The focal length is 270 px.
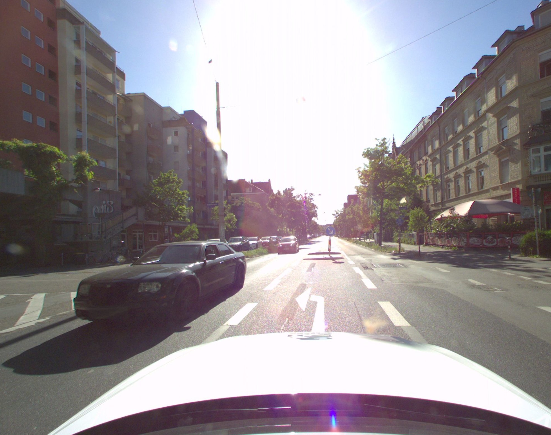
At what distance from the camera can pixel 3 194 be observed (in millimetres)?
20528

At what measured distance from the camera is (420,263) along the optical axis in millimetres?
11332

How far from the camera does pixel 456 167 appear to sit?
29.5 metres

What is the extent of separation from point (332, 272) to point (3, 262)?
92.7 feet

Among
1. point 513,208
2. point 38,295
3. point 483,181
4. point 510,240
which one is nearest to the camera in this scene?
point 38,295

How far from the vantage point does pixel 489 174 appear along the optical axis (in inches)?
918

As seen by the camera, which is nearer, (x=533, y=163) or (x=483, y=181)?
(x=533, y=163)

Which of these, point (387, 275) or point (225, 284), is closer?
point (225, 284)

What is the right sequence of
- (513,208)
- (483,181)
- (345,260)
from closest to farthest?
1. (345,260)
2. (513,208)
3. (483,181)

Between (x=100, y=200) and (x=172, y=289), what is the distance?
78.4 ft

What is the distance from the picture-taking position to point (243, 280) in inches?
335

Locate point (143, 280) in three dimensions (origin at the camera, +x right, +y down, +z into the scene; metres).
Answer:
(-2.33, 1.13, 5.12)

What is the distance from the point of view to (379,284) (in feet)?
24.0

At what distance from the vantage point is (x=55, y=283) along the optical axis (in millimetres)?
12501

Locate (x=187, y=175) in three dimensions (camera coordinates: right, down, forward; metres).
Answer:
(-14.75, -6.95, 48.89)

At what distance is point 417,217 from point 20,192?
3527 cm

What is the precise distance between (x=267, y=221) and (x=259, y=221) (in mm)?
13284

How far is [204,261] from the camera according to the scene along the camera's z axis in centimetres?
637

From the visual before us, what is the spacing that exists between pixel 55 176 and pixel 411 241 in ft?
106

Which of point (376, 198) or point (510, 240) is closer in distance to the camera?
point (510, 240)

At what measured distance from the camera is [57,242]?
871 inches

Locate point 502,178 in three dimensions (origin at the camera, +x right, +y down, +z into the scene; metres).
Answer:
(19.62, -3.36, 21.32)

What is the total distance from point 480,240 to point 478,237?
27 centimetres
